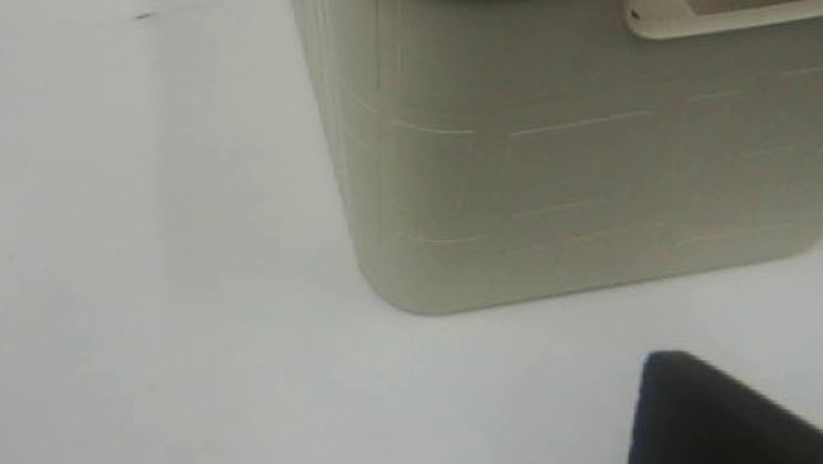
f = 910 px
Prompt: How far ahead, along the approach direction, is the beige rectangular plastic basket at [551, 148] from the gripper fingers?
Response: 7.6 in.

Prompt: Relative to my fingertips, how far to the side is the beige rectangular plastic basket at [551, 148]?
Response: 3.8 in to the right.

